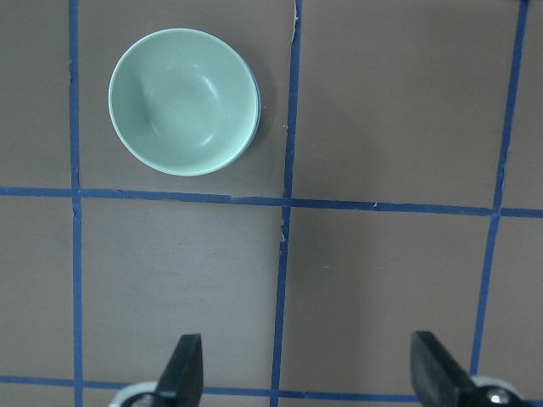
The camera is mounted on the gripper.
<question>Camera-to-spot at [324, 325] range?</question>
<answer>473 millimetres</answer>
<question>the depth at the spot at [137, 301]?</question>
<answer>470 millimetres</answer>
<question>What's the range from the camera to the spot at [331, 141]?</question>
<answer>444 millimetres</answer>
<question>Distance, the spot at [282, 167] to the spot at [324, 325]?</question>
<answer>196 millimetres</answer>
